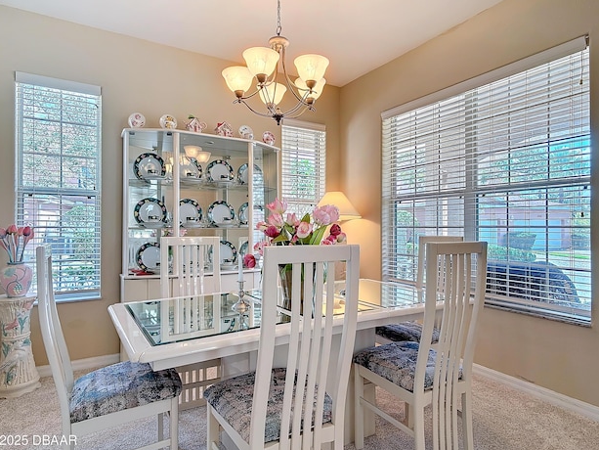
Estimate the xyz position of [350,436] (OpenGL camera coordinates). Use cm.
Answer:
(28, -115, -201)

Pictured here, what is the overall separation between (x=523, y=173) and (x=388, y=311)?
64.6 inches

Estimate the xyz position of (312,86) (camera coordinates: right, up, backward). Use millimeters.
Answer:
(76, 820, -2201)

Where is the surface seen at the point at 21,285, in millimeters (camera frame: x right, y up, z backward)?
(-1969, -425, -2625)

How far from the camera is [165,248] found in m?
2.45

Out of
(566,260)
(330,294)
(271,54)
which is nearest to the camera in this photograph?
(330,294)

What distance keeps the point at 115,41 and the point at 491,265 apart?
3650 millimetres

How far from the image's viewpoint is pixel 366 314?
6.03ft

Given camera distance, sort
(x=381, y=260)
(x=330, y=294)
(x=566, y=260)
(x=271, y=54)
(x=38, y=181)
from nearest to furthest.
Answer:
1. (x=330, y=294)
2. (x=271, y=54)
3. (x=566, y=260)
4. (x=38, y=181)
5. (x=381, y=260)

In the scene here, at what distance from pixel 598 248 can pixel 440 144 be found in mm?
1489

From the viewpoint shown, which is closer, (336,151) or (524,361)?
(524,361)

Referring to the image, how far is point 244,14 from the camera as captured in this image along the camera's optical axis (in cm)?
292

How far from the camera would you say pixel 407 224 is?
366 centimetres

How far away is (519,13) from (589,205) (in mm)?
1482

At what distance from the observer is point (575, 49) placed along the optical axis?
2.38m

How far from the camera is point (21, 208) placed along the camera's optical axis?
2.89 meters

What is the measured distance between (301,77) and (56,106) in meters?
2.12

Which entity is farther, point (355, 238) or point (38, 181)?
point (355, 238)

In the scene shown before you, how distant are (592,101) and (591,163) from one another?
0.39 metres

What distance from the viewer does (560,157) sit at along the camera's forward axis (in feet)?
8.14

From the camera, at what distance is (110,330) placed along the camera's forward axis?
3182 millimetres

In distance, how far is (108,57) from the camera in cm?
320

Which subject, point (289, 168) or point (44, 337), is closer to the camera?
point (44, 337)
